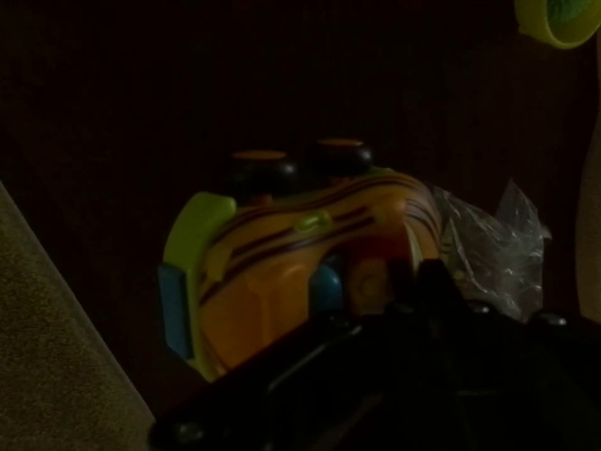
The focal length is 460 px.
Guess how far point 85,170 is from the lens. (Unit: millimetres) Point 85,170 appears at a camera distance of 225 mm.
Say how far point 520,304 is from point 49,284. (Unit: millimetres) In the real scene, point 520,304 and point 49,284 are separated by 313 mm, point to point.
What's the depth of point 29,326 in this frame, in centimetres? Seen from the camera, point 29,326 lies at a depth of 23.8 cm.
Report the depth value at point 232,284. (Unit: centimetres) Point 232,284 lies at roughly 14.0 cm from the camera.
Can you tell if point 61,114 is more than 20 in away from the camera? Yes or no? no
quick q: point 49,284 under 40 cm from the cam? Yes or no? yes
